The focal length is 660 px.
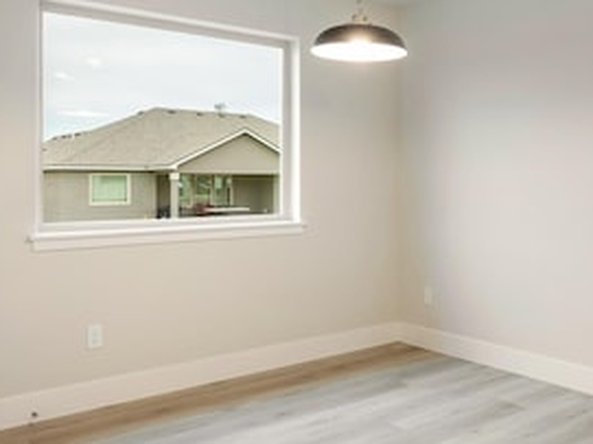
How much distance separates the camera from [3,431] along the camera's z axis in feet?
12.5

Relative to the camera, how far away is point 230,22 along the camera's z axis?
14.4ft

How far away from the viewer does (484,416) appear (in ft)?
11.6

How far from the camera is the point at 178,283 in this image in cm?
430

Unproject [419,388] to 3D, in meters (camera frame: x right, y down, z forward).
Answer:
(0.77, 1.02, 4.05)

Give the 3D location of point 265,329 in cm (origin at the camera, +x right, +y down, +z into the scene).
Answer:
(-17, 72, 462)

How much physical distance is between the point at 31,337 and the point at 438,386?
2310 millimetres

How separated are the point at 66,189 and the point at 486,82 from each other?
273 cm

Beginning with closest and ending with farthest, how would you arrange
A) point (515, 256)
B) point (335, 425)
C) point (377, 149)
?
point (335, 425), point (515, 256), point (377, 149)

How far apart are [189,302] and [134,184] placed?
808 millimetres

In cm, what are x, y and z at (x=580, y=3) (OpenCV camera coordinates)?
(174, -134, 370)

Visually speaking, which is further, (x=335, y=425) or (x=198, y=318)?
(x=198, y=318)

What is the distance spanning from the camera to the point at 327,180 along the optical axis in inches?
192

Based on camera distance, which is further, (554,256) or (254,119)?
(254,119)

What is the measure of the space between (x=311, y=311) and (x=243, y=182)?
1.04 metres

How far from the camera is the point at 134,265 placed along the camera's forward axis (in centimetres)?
416

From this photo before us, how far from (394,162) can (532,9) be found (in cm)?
168

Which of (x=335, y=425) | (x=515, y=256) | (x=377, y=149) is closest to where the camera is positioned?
(x=335, y=425)

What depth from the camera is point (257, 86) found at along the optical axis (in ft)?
15.5

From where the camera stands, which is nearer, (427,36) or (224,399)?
(224,399)

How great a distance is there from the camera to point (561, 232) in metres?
3.91

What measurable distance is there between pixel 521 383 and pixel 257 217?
6.92 ft

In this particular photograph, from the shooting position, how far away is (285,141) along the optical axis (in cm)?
483
